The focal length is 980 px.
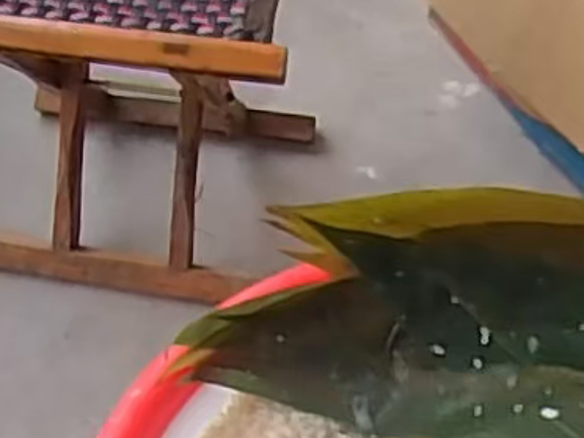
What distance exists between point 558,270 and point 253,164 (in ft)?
1.962

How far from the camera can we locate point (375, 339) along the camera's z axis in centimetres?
56.3

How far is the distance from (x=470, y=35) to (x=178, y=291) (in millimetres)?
411

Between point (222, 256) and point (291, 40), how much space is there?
0.368 m

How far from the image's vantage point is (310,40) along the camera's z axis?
50.89 inches

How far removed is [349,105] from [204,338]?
722mm

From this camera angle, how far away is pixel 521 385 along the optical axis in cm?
50.2

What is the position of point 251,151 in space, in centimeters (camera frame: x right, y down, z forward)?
(-4.6, -7.7, 112.6)

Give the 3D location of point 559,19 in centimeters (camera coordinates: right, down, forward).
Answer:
(24.5, -18.5, 93.8)

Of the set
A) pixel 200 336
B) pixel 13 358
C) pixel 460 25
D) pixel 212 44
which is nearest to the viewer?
pixel 200 336

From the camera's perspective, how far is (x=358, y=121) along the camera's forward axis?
1225 mm

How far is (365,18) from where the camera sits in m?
1.323

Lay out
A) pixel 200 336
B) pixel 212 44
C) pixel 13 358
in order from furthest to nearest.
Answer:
pixel 13 358
pixel 212 44
pixel 200 336

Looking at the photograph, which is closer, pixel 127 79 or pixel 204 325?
pixel 204 325

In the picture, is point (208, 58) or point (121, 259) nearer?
point (208, 58)

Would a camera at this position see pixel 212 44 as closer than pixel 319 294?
No

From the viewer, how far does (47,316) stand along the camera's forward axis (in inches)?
38.81

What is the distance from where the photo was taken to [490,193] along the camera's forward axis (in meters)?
0.554

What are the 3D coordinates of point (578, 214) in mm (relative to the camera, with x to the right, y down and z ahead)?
(151, -3, 550)

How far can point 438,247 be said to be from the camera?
1.854 feet

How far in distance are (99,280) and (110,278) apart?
12mm

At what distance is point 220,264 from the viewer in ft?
3.416

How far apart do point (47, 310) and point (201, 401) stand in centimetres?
47.9
